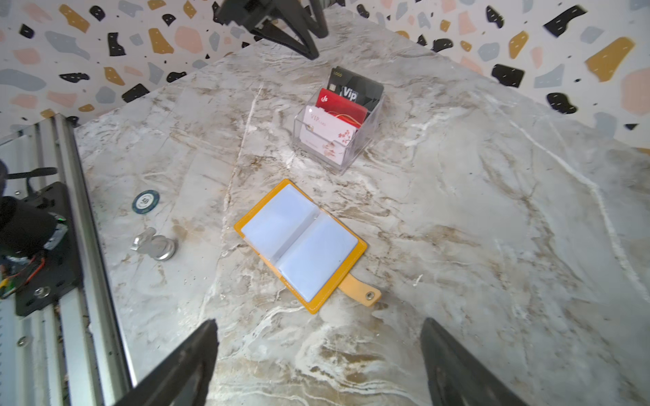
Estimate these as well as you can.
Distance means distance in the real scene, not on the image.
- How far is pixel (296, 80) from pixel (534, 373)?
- approx. 544 millimetres
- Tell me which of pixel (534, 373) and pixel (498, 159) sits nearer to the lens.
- pixel (534, 373)
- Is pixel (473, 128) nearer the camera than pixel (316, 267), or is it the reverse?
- pixel (316, 267)
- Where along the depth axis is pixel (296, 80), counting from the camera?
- approx. 485 millimetres
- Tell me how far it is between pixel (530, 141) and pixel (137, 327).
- approx. 604 millimetres
